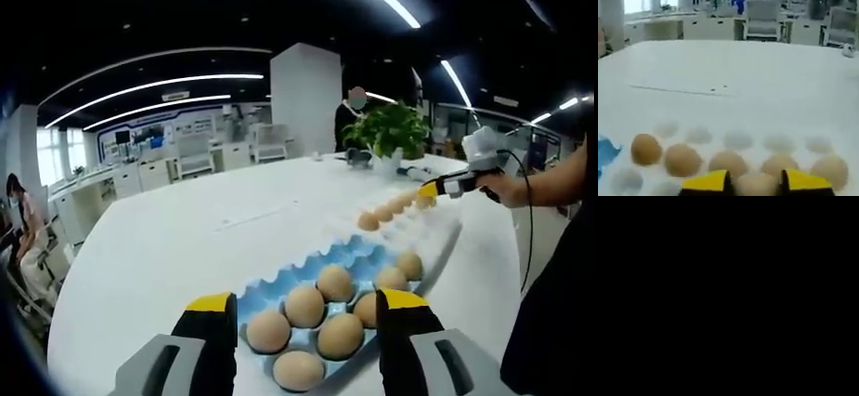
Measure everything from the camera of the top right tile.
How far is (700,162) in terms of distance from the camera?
0.198 metres

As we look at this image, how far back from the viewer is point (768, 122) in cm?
31.8

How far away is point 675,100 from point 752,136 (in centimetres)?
20.0

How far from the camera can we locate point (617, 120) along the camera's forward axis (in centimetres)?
32.8

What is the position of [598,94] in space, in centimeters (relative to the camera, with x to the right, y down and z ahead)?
(-35.9, -0.2, 43.3)

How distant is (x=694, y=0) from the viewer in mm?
5688

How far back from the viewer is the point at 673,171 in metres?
0.189

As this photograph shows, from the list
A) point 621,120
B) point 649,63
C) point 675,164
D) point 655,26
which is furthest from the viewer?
point 655,26

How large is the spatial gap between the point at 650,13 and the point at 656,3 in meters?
0.391

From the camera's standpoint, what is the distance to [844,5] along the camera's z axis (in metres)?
4.601

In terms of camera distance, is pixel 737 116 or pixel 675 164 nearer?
pixel 675 164

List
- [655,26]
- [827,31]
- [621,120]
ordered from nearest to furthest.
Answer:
[621,120]
[827,31]
[655,26]

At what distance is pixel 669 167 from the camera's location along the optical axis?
0.191 meters

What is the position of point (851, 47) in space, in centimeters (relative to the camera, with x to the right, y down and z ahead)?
(55.0, -22.4, 70.5)

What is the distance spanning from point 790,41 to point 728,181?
8.288 ft

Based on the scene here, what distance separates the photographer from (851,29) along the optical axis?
2054 millimetres

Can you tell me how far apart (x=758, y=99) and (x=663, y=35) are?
3.366m

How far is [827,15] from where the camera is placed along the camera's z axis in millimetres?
2600

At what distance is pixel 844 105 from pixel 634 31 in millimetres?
3387

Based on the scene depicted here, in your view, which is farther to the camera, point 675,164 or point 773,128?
point 773,128

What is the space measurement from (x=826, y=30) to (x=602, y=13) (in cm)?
418.6

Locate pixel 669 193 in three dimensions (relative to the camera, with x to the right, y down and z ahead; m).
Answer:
(-0.061, 0.096, 0.167)

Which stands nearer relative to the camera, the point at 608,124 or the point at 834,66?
the point at 608,124
